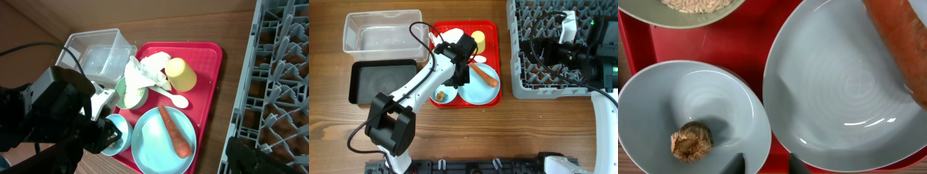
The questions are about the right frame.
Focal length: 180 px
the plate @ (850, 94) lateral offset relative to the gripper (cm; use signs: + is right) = +8.1
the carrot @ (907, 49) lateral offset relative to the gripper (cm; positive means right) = +10.1
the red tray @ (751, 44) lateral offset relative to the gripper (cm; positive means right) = -1.4
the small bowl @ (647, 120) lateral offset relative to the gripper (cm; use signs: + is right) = -9.9
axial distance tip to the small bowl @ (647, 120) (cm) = 5.3
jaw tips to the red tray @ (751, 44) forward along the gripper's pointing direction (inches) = 3.6
